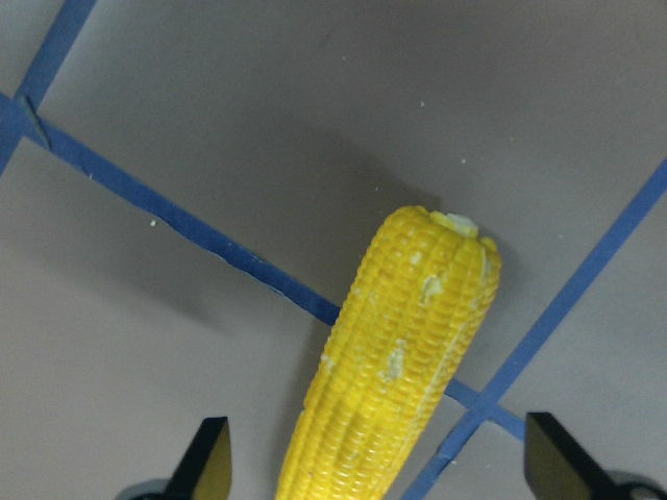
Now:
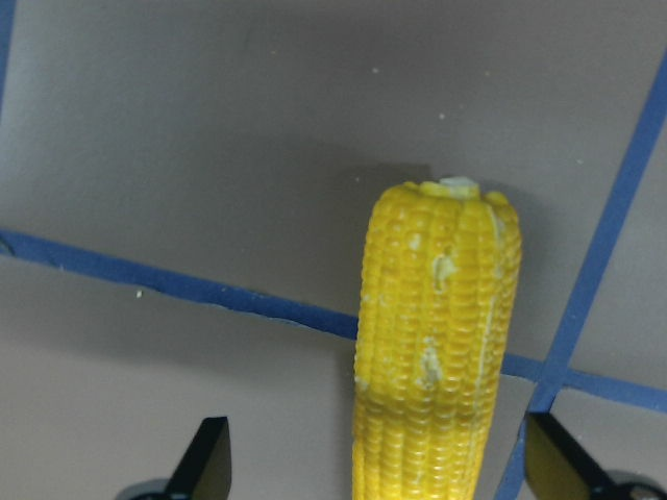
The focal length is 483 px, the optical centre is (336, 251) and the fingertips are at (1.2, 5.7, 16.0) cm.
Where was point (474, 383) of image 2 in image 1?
[424, 390]
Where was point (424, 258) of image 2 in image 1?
[419, 274]
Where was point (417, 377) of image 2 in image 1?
[381, 370]
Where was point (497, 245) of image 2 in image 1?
[480, 282]
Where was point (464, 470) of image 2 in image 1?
[392, 460]
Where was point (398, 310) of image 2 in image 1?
[383, 310]
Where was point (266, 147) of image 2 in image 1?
[311, 135]
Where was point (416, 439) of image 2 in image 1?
[362, 421]
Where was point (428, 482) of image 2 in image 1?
[360, 461]
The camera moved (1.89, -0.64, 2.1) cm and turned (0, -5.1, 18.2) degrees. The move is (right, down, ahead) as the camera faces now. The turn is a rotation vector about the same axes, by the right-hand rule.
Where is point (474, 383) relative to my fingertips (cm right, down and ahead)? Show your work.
Match in image 1: (424, 390)
Lens distortion: small
Corrected for the turn = (424, 390) rotated by (0, 5.1, -18.2) degrees = (509, 351)
Shift in x = 509 - 474 = 35 px
Pixels from centre = 509 - 336 = 173 px
Depth = (focal length * move right - pixels from centre * move ahead) / shift = (483 * 1.89 - 173 * 2.1) / 35 = (912.87 - 363.3) / 35 = 549.57 / 35 = 15.7 cm
Right of the camera = (x - centre x) * depth / focal length = (474 - 336) * 15.7 / 483 = 4.5 cm
Down from the camera = (y - centre y) * depth / focal length = (383 - 251) * 15.7 / 483 = 4.3 cm
Offset = (right, down, depth) - fingertips = (4.5, 4.3, 15.7) - (1.2, 5.7, 16.0) = (3.3, -1.4, -0.3) cm
Is that point where the fingertips would close? maybe
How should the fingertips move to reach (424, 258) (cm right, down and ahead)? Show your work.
Match in image 1: (419, 274)
Lens distortion: small
Corrected for the turn = (419, 274) rotated by (0, 5.1, -18.2) degrees = (466, 240)
Shift in x = 466 - 424 = 42 px
Pixels from centre = 466 - 336 = 130 px
Depth = (focal length * move right - pixels from centre * move ahead) / shift = (483 * 1.89 - 130 * 2.1) / 42 = (912.87 - 273) / 42 = 639.87 / 42 = 15.2 cm
Right of the camera = (x - centre x) * depth / focal length = (424 - 336) * 15.2 / 483 = 2.8 cm
Down from the camera = (y - centre y) * depth / focal length = (258 - 251) * 15.2 / 483 = 0.2 cm
Offset = (right, down, depth) - fingertips = (2.8, 0.2, 15.2) - (1.2, 5.7, 16.0) = (1.6, -5.5, -0.8) cm
Is that point where the fingertips would close? no
